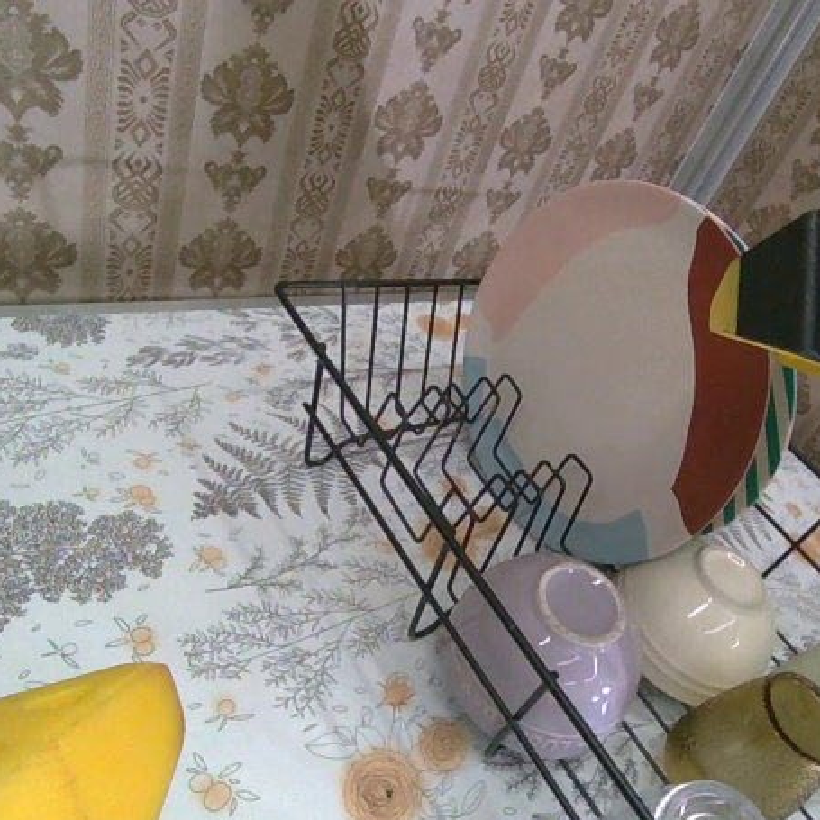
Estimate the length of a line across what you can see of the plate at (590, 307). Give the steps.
Actual size ≈ 24.8 cm
Edges: (550, 202), (680, 544)
Size in the image = √((680 − 550)² + (544 − 202)²) = 366 px
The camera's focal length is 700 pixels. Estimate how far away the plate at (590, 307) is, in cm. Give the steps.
Depth = focal length × actual size / size in the image = 700 × 24.8 / 366 = 47.4 cm
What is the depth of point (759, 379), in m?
0.387
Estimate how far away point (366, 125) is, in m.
0.580
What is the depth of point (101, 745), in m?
0.079
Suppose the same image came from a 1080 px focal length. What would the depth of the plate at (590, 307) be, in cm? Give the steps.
Depth = focal length × actual size / size in the image = 1080 × 24.8 / 366 = 73.2 cm
